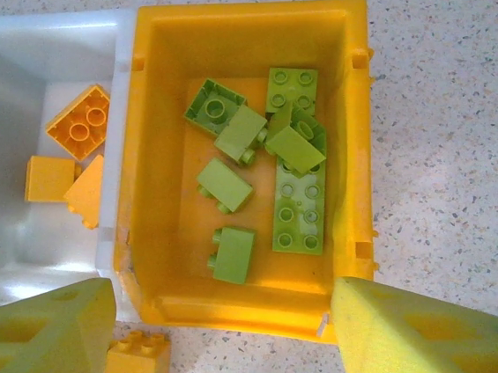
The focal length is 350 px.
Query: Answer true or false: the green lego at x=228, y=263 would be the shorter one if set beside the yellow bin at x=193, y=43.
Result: true
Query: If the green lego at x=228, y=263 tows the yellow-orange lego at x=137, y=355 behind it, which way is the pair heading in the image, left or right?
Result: right
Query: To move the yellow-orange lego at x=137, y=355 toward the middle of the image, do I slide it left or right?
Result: right
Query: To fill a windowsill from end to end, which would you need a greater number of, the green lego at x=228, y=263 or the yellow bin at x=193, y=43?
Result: the green lego
